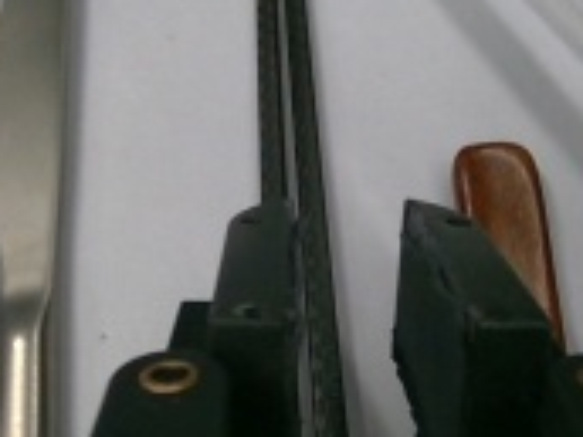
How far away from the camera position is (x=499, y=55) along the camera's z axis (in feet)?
0.529

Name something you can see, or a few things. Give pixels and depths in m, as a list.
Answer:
- brown wooden spoon handle [506, 208]: 0.137 m
- chopsticks [286, 5]: 0.173 m

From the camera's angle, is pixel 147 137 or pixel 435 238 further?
pixel 147 137

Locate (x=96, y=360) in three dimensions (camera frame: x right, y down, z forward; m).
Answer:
(-0.037, 0.027, 0.140)

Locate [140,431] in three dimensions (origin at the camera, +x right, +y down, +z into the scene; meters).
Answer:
(-0.013, 0.018, 0.062)

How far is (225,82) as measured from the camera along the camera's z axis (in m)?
0.166

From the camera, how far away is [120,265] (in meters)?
0.148

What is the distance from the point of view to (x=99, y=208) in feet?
0.507

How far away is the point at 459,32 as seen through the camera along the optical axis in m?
0.165

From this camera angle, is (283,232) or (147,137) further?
(147,137)

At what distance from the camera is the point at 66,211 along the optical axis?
15.5 centimetres

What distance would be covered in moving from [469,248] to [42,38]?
12.6cm

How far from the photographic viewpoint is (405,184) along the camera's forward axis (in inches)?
5.89

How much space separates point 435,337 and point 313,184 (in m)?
0.071

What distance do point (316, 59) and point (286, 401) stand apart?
10.8cm

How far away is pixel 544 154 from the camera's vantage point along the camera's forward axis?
15.0 cm

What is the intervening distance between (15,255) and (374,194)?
0.242 ft

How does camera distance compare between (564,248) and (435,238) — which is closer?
(435,238)
